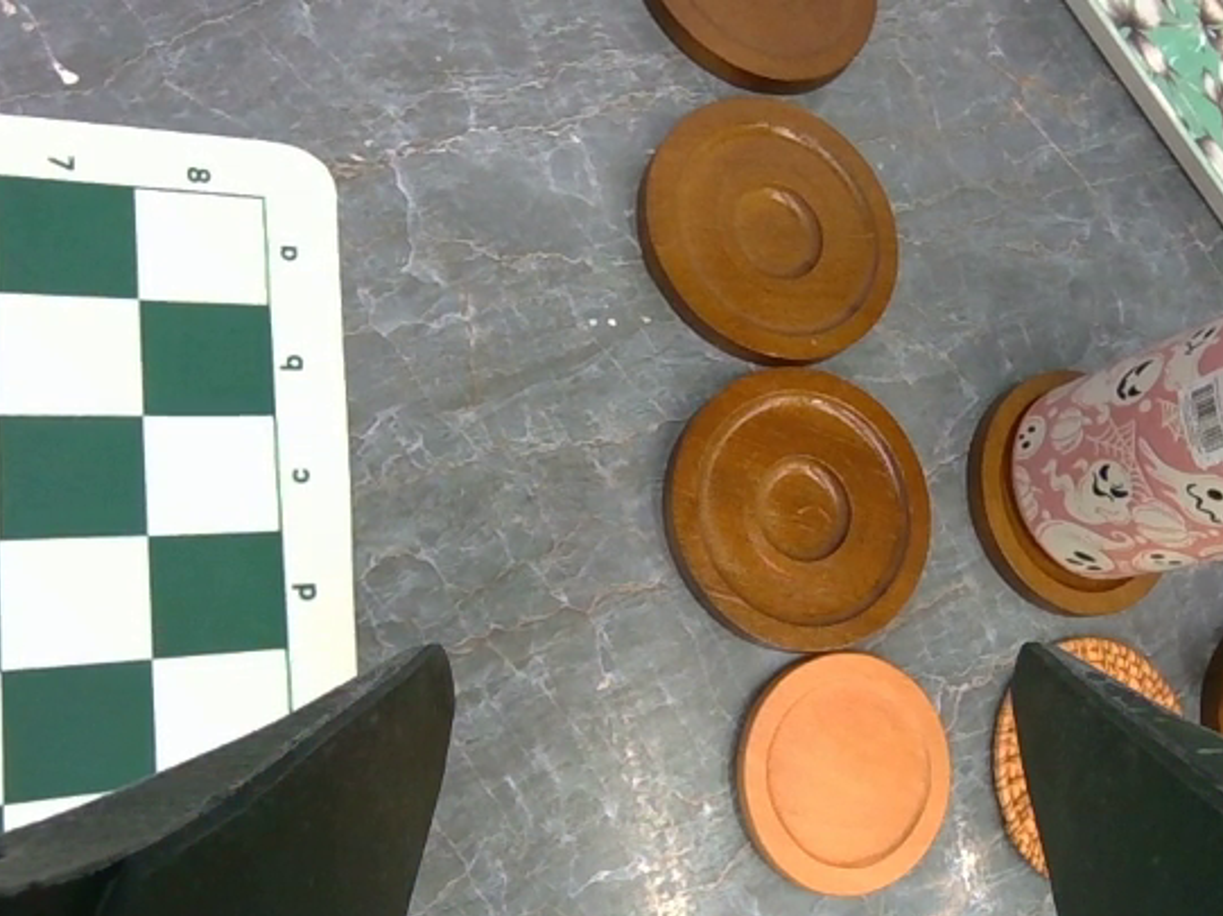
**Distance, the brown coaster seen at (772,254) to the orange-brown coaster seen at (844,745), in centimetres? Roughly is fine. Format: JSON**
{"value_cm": 19}

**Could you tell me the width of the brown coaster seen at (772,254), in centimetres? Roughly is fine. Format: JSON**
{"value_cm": 11}

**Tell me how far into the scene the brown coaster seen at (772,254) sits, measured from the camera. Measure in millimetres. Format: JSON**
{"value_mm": 389}

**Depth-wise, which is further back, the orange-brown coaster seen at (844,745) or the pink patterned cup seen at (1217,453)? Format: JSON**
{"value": "orange-brown coaster"}

